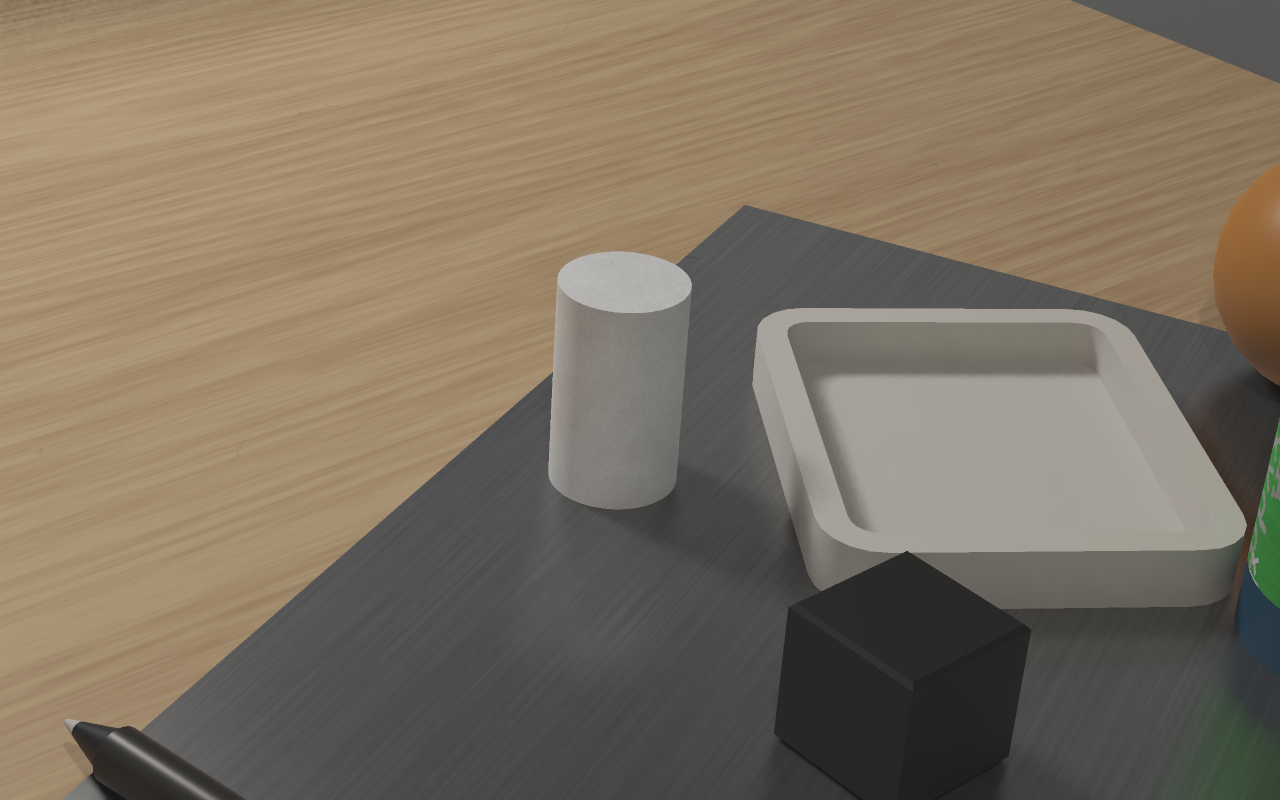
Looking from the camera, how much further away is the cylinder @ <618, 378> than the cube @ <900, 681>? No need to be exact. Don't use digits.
eighty-five millimetres
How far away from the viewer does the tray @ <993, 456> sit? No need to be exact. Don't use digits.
five hundred thirty-seven millimetres
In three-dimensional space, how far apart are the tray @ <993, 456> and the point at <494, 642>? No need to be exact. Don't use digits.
one hundred thirty-eight millimetres
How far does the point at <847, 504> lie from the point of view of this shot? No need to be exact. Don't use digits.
five hundred fifteen millimetres
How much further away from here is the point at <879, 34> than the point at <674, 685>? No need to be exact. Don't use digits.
three hundred thirty-four millimetres
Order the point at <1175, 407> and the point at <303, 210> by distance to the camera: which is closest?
the point at <1175, 407>
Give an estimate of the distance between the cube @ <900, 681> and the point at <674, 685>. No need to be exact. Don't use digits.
sixty-two millimetres
